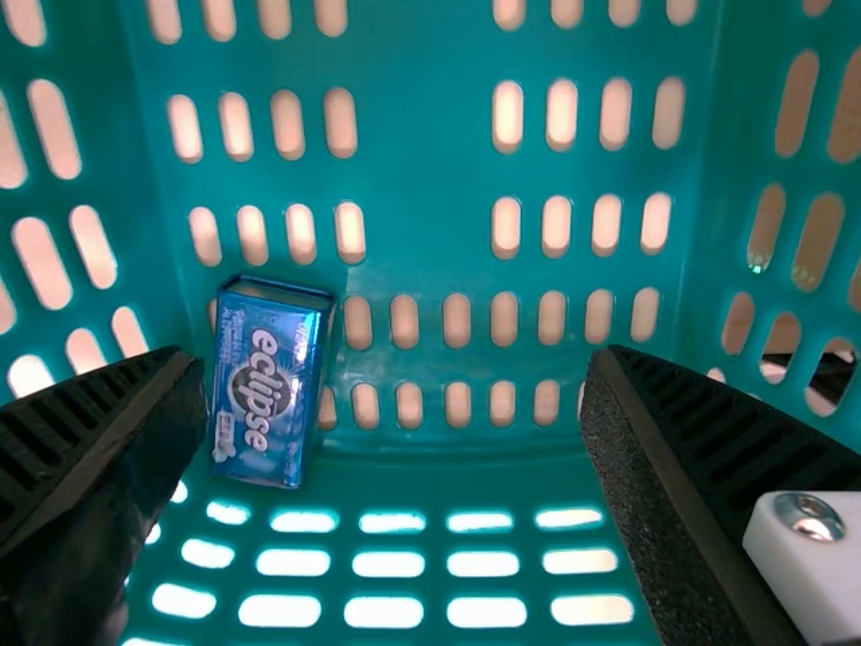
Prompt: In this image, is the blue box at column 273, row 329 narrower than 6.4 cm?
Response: yes

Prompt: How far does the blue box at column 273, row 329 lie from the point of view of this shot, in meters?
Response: The camera is 0.185 m from the blue box at column 273, row 329.

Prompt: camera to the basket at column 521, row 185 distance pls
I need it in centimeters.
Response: It's 18.3 cm away.

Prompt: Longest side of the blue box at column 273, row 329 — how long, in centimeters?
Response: It's about 7.9 cm long.

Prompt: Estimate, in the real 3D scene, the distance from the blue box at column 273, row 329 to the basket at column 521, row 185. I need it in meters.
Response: ~0.100 m

